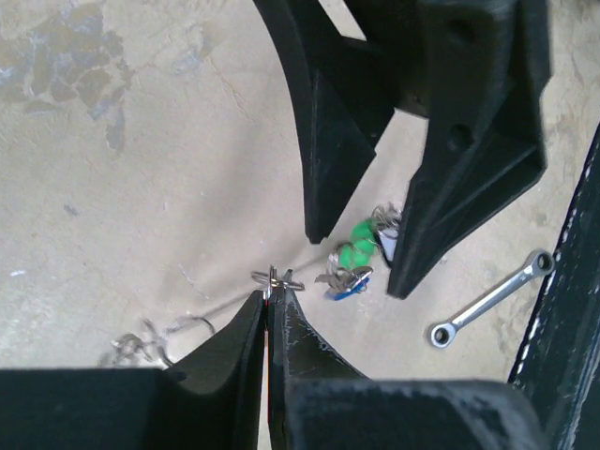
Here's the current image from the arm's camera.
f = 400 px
In terms of depth, which comes first from the camera: pixel column 104, row 170 or pixel column 454, row 142?
Pixel column 454, row 142
In terms of depth, which comes first from the camera: pixel column 226, row 127 or pixel column 354, row 72?
Pixel column 354, row 72
In terms of depth, which comes first from the camera: pixel column 318, row 162 or pixel column 56, row 112?
Pixel column 318, row 162
How far away from the viewer does pixel column 518, row 222 sit?
361 mm
How far apart, point to point, are pixel column 226, row 127 and pixel column 518, row 222?
268 mm
